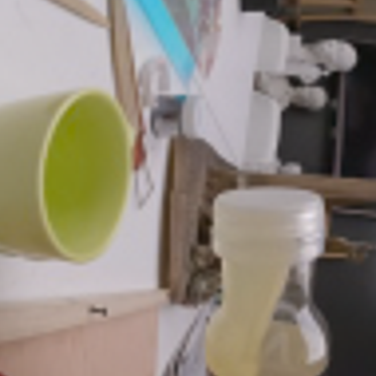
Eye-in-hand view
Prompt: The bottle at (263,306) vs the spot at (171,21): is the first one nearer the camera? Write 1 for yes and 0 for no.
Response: 1

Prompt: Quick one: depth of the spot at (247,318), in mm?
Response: 96 mm

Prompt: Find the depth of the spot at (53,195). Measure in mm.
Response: 194 mm

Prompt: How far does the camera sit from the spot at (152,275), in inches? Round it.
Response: 19 in

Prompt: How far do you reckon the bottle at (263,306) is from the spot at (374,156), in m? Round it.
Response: 2.59 m

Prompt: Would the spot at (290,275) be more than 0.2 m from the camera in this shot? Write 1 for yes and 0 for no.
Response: 0

